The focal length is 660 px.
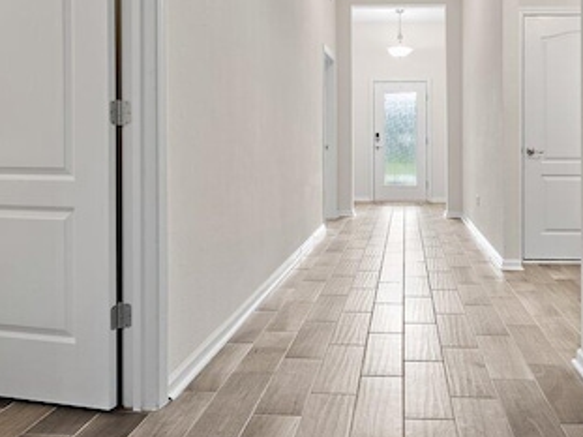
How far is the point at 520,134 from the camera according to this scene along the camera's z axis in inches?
198

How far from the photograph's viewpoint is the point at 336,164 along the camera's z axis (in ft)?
27.6

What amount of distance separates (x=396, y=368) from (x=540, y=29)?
3.61 metres

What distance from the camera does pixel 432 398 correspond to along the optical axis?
2453mm

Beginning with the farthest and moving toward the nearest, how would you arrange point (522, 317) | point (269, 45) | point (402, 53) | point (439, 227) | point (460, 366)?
point (402, 53) > point (439, 227) > point (269, 45) > point (522, 317) > point (460, 366)

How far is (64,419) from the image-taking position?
2.43m

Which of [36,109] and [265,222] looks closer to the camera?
[36,109]

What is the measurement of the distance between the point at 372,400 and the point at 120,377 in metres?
0.91

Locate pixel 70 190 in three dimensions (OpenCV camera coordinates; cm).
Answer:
(-77, -11, 242)

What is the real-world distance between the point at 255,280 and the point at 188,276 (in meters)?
1.23

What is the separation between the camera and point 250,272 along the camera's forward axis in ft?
12.4

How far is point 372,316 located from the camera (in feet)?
12.0

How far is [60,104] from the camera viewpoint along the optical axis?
2402 millimetres

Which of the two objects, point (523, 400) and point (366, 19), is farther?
point (366, 19)

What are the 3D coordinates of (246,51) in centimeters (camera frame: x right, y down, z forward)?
(-24, -92, 360)

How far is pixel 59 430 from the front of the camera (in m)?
2.33

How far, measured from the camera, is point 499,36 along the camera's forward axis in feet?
16.4

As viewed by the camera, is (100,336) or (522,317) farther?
(522,317)

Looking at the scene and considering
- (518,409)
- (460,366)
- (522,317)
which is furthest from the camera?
(522,317)

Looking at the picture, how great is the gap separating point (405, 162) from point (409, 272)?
21.6ft

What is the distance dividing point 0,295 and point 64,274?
281 millimetres

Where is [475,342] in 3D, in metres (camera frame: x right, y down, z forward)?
(0.89, 0.59, 3.13)

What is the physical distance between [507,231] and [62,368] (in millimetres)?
3506
